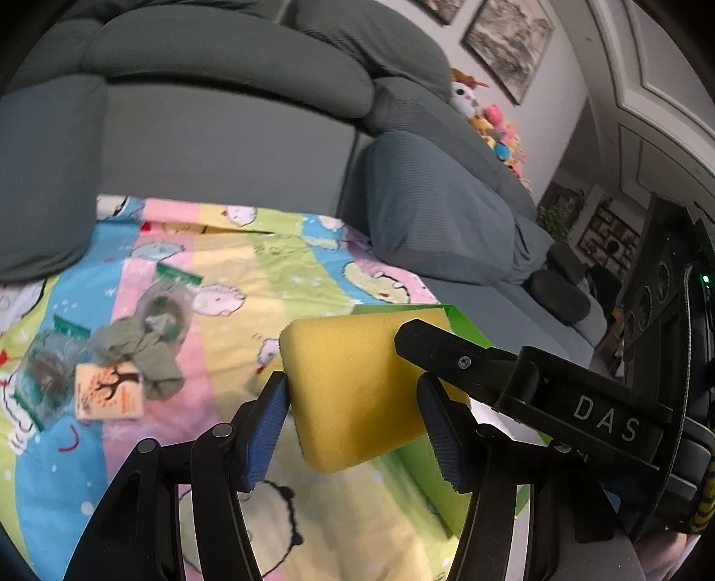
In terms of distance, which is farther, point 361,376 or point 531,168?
point 531,168

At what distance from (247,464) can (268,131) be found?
2.048 ft

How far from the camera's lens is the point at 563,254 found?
48.78 inches

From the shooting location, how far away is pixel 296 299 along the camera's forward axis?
0.398m

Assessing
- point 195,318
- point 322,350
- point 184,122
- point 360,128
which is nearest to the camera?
point 322,350

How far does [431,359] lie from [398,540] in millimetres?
191

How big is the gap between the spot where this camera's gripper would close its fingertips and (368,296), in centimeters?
35.8

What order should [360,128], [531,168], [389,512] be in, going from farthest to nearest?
[531,168] > [360,128] > [389,512]

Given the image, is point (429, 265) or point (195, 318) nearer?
point (195, 318)

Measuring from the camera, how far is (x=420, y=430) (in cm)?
12.3

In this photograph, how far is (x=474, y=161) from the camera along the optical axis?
0.823 metres

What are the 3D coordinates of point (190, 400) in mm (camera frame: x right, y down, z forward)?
(-151, 87, 212)

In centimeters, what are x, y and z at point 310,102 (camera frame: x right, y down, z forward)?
(-9.8, -46.7, 49.9)

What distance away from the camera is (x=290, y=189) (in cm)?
58.9

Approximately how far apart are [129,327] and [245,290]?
22.1cm

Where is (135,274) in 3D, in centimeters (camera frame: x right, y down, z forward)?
(-32.3, -4.7, 31.1)

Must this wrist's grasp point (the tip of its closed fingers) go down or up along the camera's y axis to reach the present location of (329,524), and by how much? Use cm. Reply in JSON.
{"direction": "down", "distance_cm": 13.8}

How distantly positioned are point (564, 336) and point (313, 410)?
1225 mm

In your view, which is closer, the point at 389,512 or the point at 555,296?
the point at 389,512

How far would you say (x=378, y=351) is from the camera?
119 mm

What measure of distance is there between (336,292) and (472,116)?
36.21 inches

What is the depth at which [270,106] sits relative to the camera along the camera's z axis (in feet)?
1.530

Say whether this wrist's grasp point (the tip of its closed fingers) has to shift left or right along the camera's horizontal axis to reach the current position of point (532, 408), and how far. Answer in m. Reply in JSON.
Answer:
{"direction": "right", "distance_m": 0.040}

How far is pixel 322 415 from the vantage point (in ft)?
0.339

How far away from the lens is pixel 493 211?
0.784 meters

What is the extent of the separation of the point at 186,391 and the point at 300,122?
589 millimetres

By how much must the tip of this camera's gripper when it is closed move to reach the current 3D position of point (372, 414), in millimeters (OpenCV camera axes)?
(9, 12, -19)
